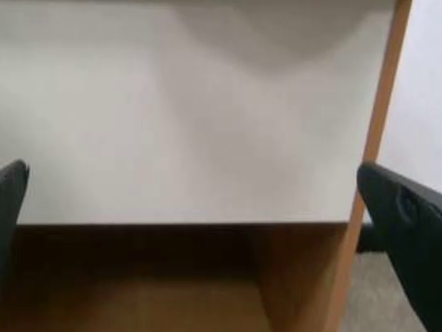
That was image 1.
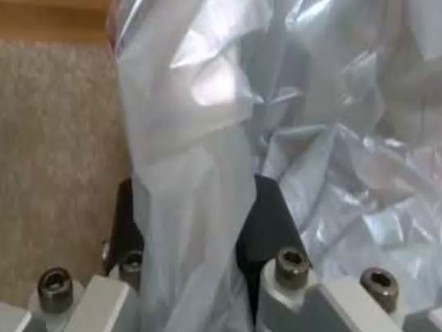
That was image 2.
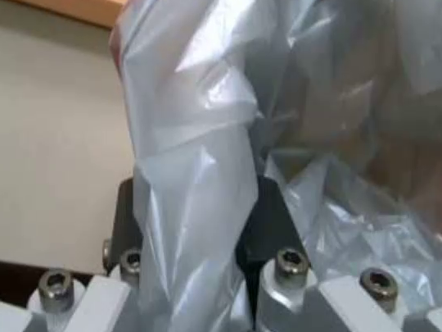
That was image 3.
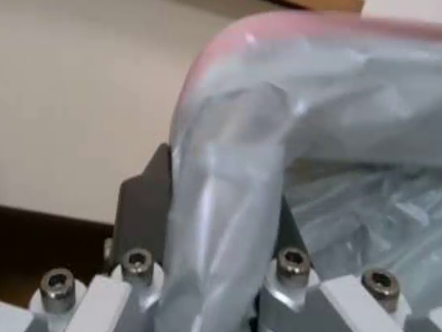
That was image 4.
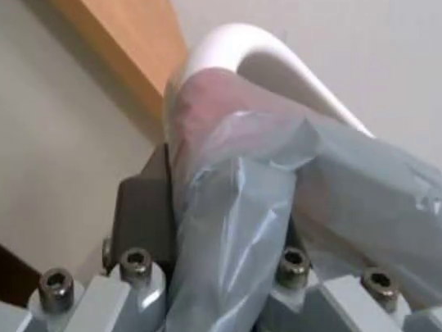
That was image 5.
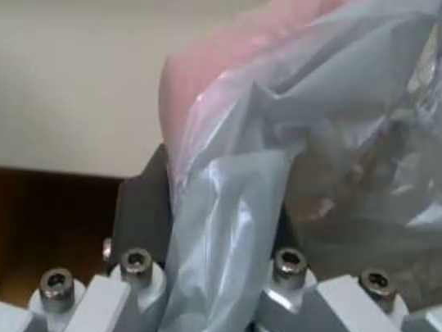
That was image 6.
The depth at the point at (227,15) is 26 cm.
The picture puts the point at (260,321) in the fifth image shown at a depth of 10 cm.
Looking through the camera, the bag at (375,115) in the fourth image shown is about 12 cm away.
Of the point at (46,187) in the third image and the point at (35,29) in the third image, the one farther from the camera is the point at (46,187) in the third image.
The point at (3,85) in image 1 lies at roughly 25 cm from the camera.
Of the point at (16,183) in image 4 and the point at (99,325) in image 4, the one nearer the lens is the point at (99,325) in image 4.
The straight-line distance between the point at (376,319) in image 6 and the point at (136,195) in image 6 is 7 cm.
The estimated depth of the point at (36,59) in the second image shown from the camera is 36 cm.
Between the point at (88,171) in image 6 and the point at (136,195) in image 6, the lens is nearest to the point at (136,195) in image 6.
